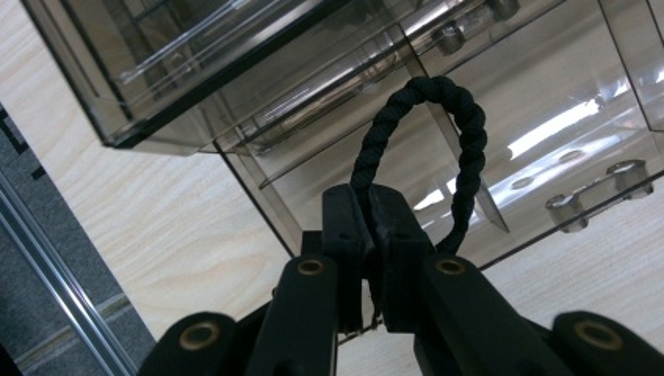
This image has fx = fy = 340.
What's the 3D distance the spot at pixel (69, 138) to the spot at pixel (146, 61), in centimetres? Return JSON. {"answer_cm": 15.7}
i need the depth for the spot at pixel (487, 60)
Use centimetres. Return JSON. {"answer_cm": 16.6}
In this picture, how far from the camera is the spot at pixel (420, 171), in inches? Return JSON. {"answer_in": 6.8}
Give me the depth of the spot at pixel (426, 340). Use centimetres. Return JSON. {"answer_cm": 7.2}
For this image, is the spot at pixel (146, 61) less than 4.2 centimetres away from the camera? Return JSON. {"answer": false}
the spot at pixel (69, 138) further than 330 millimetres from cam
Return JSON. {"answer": false}
